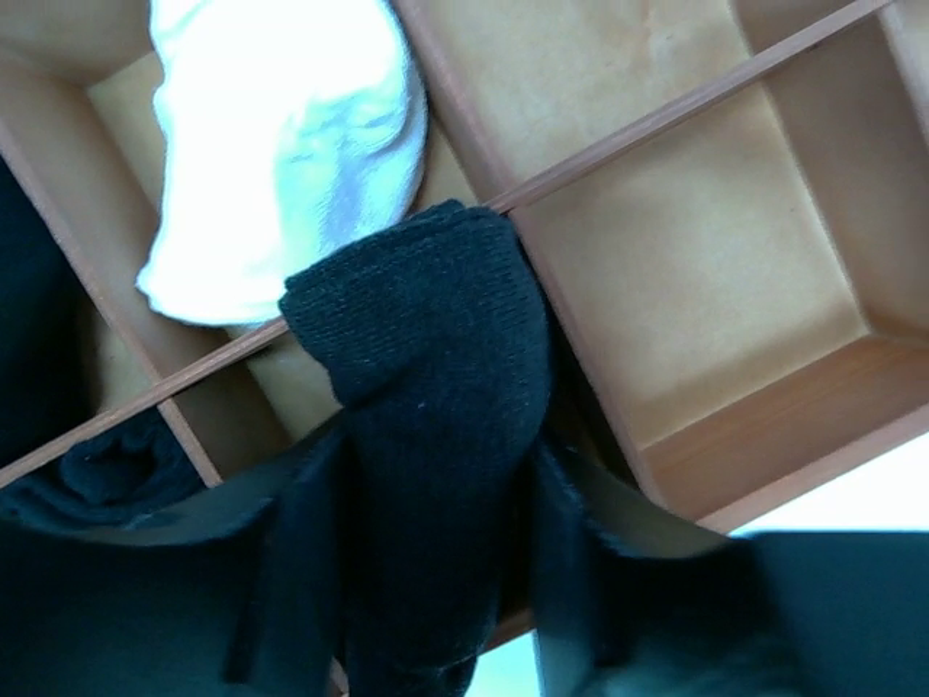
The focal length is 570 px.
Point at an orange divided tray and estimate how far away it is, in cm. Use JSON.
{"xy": [682, 262], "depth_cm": 16.2}
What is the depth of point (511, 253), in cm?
10.4
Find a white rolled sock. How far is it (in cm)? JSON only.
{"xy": [283, 138], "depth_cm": 11.4}
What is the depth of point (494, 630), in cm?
13.1
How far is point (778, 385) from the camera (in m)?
0.166
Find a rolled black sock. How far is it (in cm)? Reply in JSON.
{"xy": [423, 350], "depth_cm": 10.1}
